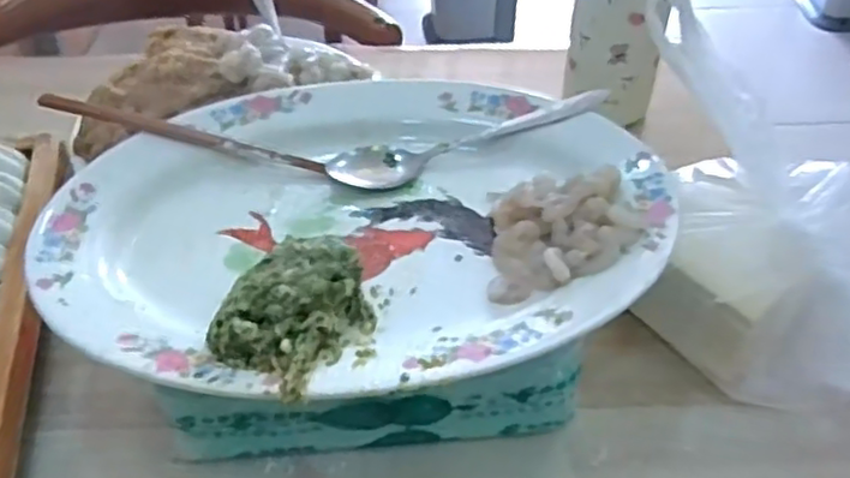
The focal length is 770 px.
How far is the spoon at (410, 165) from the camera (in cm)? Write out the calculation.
Edge pixels: (324, 170), (601, 102)
True span across the line of sight: about 17.9 cm
Span in pixels = sqrt((601 - 324)^2 + (170 - 102)^2) = 285 px
Depth = focal length * true span / span in pixels = 770 * 17.9 / 285 = 48.4 cm
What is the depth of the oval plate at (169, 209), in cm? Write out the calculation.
Edge pixels: (28, 238), (676, 238)
True span across the line of sight: about 36.5 cm
Span in pixels = 676 - 28 = 648 px
Depth = focal length * true span / span in pixels = 770 * 36.5 / 648 = 43.4 cm
